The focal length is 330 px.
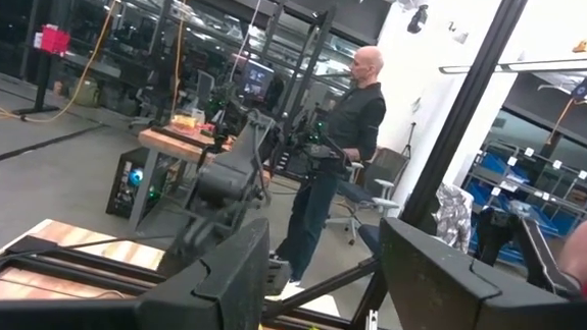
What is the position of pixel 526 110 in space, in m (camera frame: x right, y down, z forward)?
(3.255, -0.764, 4.554)

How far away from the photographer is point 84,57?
13.206 feet

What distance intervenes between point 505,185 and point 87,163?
504.5 cm

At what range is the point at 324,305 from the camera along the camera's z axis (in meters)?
0.855

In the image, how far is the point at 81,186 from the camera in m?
2.713

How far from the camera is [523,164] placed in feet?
14.737

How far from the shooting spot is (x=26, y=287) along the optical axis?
58.9 centimetres

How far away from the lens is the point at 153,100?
4.025 m

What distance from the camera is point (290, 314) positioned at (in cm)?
76.3

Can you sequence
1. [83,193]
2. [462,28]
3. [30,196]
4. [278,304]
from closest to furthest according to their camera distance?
[278,304], [30,196], [83,193], [462,28]

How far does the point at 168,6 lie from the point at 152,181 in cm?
286.6

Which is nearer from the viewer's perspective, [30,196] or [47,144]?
[30,196]

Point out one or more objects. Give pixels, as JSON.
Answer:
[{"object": "person", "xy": [356, 119]}]

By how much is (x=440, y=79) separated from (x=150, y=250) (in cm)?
399.5

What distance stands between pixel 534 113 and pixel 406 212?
5.014m

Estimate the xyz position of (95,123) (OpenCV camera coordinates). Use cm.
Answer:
(-260.3, -54.2, 438.2)

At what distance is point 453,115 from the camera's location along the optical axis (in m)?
0.648

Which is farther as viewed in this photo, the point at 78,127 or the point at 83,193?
the point at 78,127
